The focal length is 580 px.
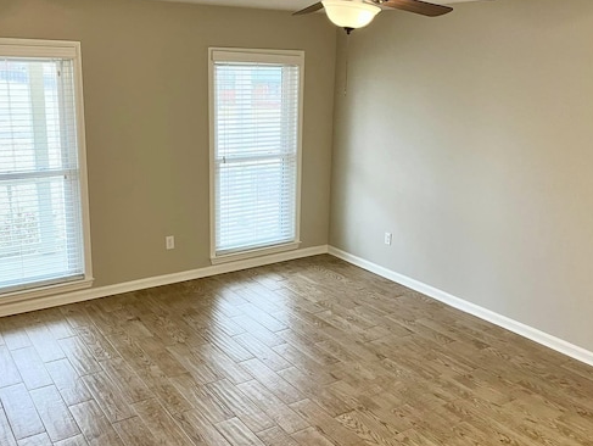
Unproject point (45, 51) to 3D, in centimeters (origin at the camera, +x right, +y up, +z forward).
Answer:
(-173, 118, 390)

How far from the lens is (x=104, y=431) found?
2.91 meters

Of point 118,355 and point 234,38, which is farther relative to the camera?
point 234,38

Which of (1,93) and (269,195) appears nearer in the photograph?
(1,93)

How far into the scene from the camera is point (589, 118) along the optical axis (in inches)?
140

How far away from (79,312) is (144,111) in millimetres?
1603

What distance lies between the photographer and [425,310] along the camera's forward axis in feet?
14.8

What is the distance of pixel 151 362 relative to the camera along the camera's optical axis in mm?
3607

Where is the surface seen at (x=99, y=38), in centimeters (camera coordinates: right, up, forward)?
(-144, 134, 412)

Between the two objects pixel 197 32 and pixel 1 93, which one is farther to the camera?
pixel 197 32

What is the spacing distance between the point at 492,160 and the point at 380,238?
1365 millimetres

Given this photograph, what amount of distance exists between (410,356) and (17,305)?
2835 mm

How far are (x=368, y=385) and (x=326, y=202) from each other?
102 inches

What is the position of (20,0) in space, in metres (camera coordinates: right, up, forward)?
(-1.85, 1.49, 3.77)

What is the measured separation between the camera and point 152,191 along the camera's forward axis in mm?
4642

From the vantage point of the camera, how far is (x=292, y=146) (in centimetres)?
537

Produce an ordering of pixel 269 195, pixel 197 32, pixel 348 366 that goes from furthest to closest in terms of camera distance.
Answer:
pixel 269 195, pixel 197 32, pixel 348 366

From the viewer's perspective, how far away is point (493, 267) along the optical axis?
4.29 meters

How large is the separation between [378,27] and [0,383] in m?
3.84

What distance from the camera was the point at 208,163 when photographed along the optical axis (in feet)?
16.0

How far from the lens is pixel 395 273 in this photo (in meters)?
5.12

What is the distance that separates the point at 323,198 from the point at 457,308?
5.77 feet

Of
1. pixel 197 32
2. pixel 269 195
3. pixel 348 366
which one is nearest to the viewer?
pixel 348 366
